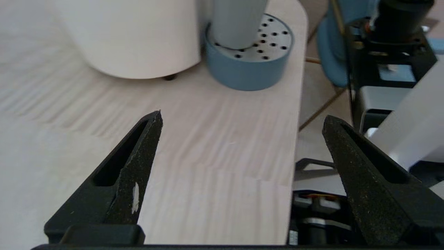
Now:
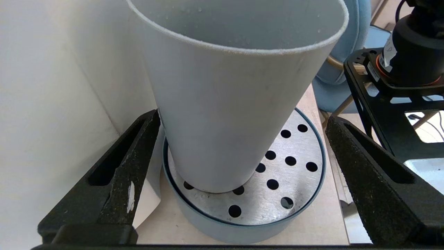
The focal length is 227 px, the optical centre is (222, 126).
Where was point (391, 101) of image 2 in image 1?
[369, 53]
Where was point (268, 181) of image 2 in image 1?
[258, 50]
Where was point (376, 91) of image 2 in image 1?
[361, 47]
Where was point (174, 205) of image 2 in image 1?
[205, 70]
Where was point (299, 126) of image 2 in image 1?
[283, 32]
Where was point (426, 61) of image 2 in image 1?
[396, 22]
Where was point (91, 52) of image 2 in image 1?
out of view
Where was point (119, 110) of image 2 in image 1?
out of view
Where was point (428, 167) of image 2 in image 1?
[377, 91]
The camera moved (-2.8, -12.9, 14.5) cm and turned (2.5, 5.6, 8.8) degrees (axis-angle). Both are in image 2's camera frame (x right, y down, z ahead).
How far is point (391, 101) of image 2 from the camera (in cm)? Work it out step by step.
In image 1: (369, 53)
Lens distortion: small
Without the rotation = (369, 53) rotated by (-2.5, -5.6, -8.8) degrees = (327, 49)
Parallax in x = 327 - 391 = -64 px
Pixels from centre = 327 - 222 = 105 px
Depth = (focal length × move right - pixels from centre × move ahead) / parallax = (227 × (-2.8) - 105 × 14.5) / (-64) = (-635.6 - 1522.5) / (-64) = -2158.1 / (-64) = 33.7 cm
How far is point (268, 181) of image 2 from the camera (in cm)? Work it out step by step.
In image 1: (258, 50)
Lens distortion: small
Without the rotation = (258, 50) rotated by (-2.5, -5.6, -8.8) degrees = (224, 59)
Parallax in y = 59 - 181 = -122 px
Pixels from centre = 59 - 126 = -67 px
Depth = (focal length × move down - pixels from centre × move ahead) / parallax = (227 × (-12.9) - (-67) × 14.5) / (-122) = (-2928.3 - (-971.5)) / (-122) = -1956.8 / (-122) = 16.0 cm
